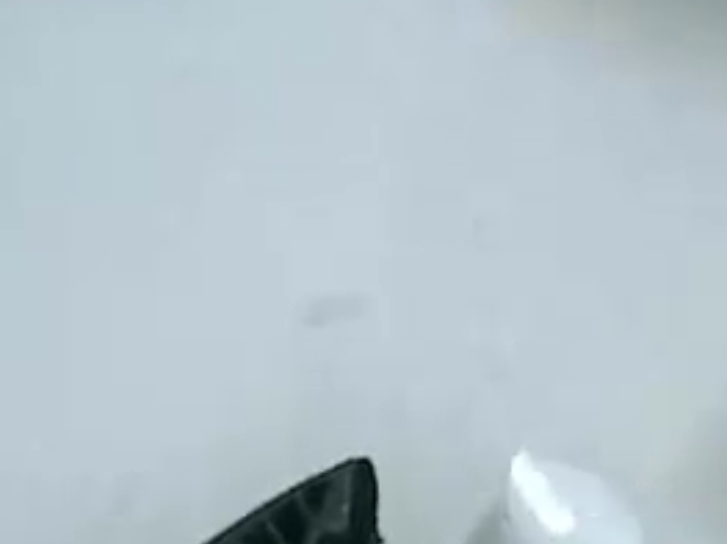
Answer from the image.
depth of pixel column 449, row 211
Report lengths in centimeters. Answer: I'd say 43.3 cm.
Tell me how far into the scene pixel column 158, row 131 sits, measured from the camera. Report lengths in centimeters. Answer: It's about 50.6 cm away.
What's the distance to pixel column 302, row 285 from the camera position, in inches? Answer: It's roughly 16.6 in from the lens.
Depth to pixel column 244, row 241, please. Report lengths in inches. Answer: Somewhere near 17.5 in.
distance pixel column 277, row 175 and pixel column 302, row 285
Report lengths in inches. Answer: Somewhere around 2.5 in.
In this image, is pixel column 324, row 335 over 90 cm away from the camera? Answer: No.
